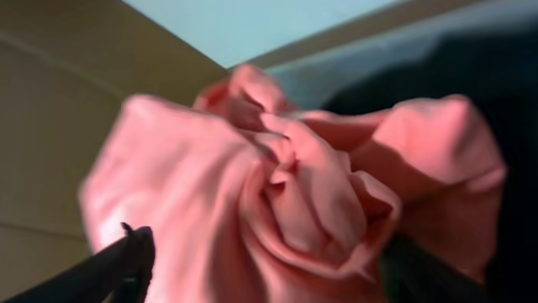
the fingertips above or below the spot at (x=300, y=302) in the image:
above
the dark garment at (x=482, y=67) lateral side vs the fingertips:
right
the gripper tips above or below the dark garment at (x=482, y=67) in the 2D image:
below
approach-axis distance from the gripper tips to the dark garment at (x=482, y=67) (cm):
18
